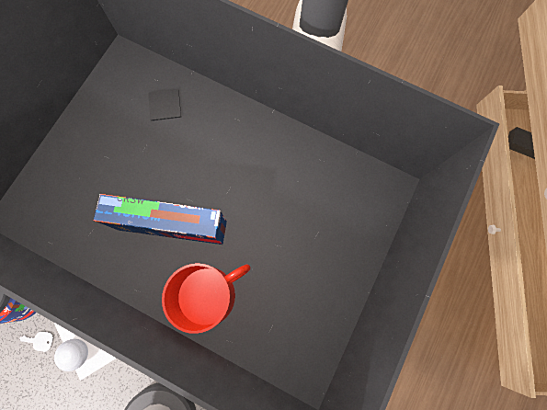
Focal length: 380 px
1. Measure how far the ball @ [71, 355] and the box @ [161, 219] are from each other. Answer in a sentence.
The distance from the ball @ [71, 355] to the box @ [161, 219] is 22.6 cm.
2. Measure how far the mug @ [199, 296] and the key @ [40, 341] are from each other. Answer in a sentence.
The distance from the mug @ [199, 296] to the key @ [40, 341] is 24.2 cm.
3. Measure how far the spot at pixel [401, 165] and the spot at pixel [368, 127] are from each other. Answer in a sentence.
The distance from the spot at pixel [401, 165] to the spot at pixel [368, 127] is 10.6 cm.
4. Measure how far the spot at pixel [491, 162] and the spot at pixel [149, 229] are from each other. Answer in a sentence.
The distance from the spot at pixel [491, 162] to the spot at pixel [149, 229] is 107.0 cm.
